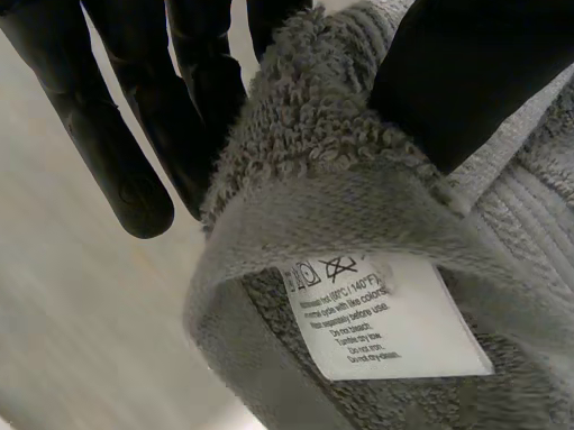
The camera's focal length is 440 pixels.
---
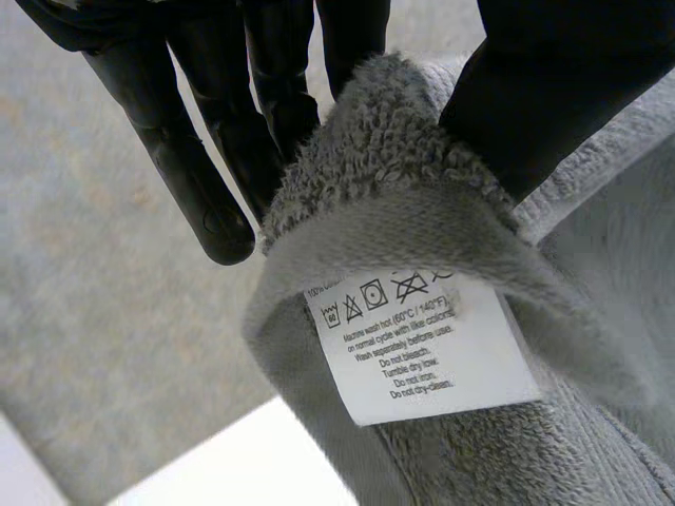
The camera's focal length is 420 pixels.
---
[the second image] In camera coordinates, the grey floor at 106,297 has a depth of 64 cm.
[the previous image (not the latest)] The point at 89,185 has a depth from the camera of 54 cm.
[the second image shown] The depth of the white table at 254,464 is 58 cm.
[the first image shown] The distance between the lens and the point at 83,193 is 54 cm.
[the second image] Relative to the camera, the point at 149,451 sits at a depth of 67 cm.
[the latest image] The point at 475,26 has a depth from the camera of 84 cm.
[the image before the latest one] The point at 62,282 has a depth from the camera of 53 cm.
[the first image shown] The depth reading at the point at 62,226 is 53 cm.
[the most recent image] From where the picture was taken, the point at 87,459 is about 64 cm away.
